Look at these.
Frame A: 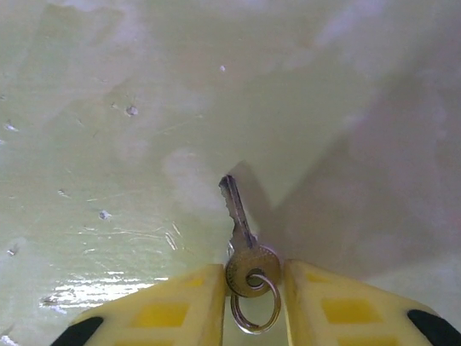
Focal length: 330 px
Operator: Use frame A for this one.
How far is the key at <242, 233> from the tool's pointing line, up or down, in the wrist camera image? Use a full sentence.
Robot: The TCP, moving up or down in the tool frame to center on the key at <242, 233>, needs to go 0.4 inches up.
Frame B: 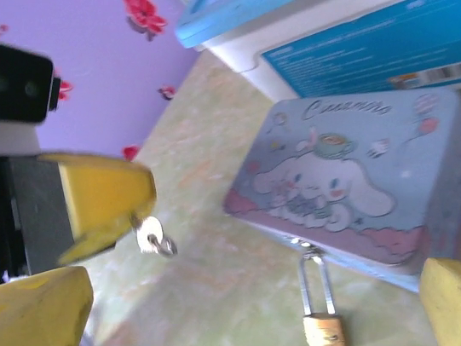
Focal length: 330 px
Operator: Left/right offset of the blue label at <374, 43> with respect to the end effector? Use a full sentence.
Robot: The TCP must translate sideways to align with the blue label at <374, 43>, by 4.0 inches to the right.
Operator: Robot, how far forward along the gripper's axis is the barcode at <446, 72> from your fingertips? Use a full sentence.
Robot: The forward distance from the fingertips along the approach axis to the barcode at <446, 72> is 8.3 inches.
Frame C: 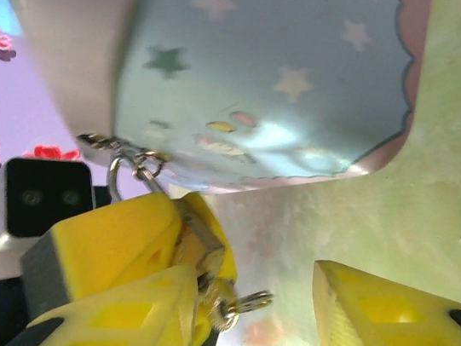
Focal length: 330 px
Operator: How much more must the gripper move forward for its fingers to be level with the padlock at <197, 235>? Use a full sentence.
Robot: The forward offset of the padlock at <197, 235> from the gripper's fingertips along the tool axis is 0.5 inches.
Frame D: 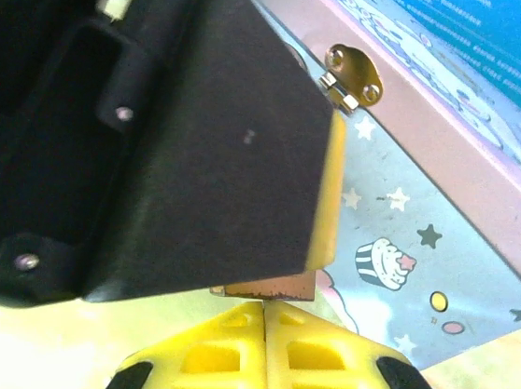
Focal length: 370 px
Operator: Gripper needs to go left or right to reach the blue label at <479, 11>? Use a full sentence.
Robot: Relative to the end effector, the blue label at <479, 11> falls on the right.
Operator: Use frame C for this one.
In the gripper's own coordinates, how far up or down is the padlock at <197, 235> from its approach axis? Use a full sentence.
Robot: On the wrist cam picture, the padlock at <197, 235> is away from where the fingers aim, vertically, by 0.2 inches up.
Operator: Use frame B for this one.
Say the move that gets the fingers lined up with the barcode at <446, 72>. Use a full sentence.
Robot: The in-plane displacement between the gripper axis and the barcode at <446, 72> amounts to 6.6 inches to the right and 0.5 inches up.
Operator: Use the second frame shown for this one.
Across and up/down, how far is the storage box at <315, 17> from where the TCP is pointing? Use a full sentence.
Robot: To face the storage box at <315, 17> head-on, the hand should translate 2.0 inches to the right and 2.2 inches up.
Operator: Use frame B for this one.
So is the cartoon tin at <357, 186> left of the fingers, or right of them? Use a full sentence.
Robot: With the gripper as reference, the cartoon tin at <357, 186> sits to the right.
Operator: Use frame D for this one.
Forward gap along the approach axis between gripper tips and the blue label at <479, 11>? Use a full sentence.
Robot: The approach depth from the fingertips to the blue label at <479, 11> is about 6.8 inches.
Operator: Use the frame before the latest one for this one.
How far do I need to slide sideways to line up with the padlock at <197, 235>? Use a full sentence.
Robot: Laterally, the padlock at <197, 235> lies away from the gripper tips by 0.7 inches to the left.
